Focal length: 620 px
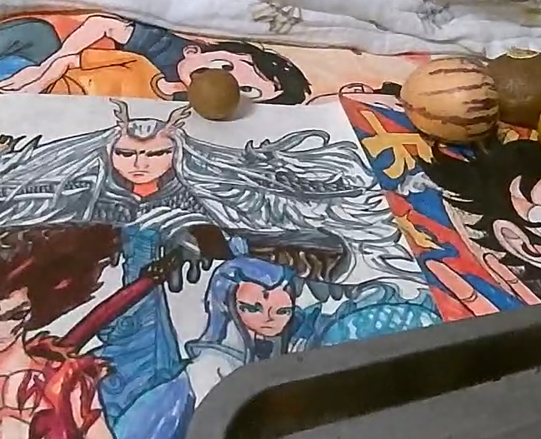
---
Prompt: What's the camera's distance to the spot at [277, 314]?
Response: about 22.4 centimeters

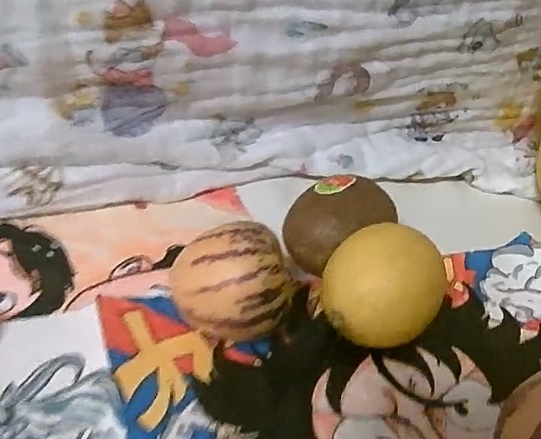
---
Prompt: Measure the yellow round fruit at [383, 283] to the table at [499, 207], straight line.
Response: about 20.0 centimeters

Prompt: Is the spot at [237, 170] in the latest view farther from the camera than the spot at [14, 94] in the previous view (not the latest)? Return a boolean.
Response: true

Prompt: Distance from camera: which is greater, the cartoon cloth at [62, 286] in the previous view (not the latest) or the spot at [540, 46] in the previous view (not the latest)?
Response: the spot at [540, 46] in the previous view (not the latest)

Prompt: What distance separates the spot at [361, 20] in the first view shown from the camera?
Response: about 41.5 centimeters

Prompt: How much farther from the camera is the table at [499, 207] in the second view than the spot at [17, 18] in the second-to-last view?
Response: 6.4 centimeters

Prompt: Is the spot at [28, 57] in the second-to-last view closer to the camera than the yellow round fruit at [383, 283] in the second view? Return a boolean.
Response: false

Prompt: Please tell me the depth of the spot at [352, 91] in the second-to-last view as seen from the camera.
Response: about 37.9 centimeters

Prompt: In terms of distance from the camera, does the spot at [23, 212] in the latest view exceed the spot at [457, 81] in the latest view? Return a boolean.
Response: false

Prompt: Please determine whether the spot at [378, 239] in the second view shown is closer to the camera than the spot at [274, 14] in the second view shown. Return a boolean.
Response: true

